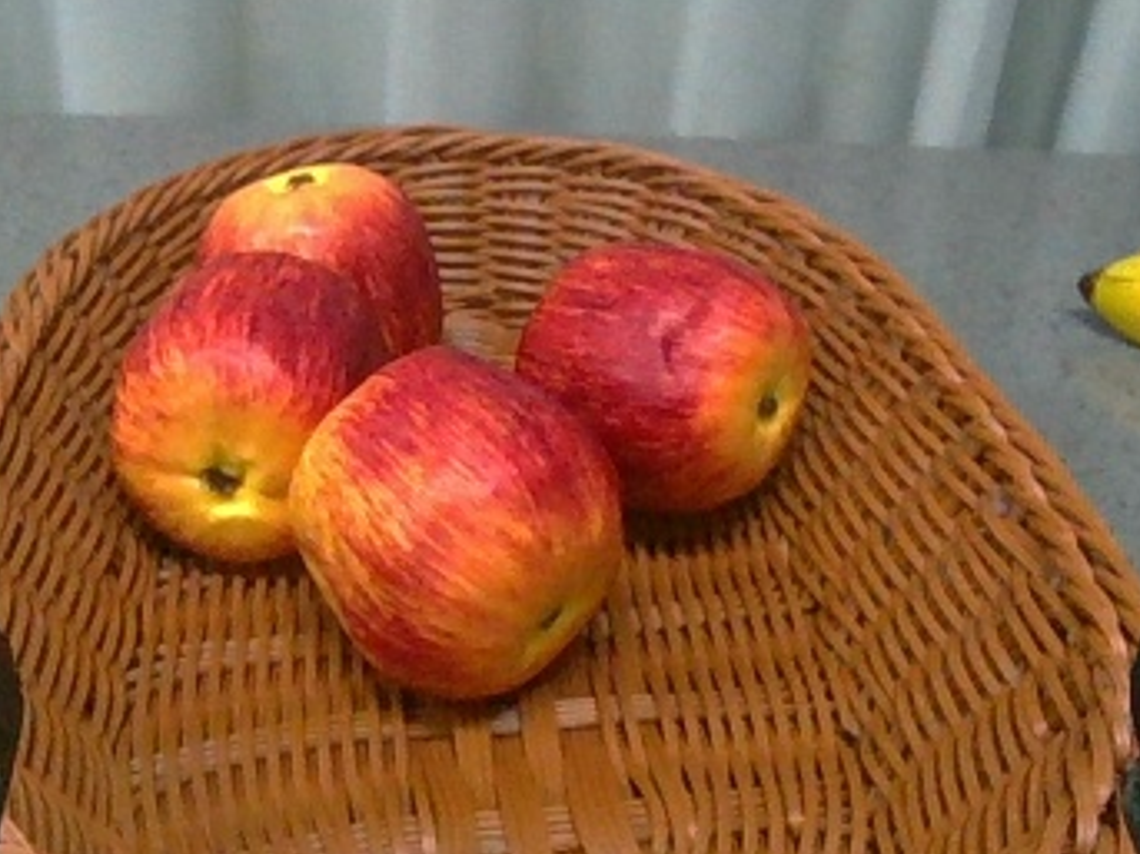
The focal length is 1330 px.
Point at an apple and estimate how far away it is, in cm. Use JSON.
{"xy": [453, 500], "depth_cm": 25.9}
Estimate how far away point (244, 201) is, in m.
0.371
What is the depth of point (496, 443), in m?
0.265
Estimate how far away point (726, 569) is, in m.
0.336
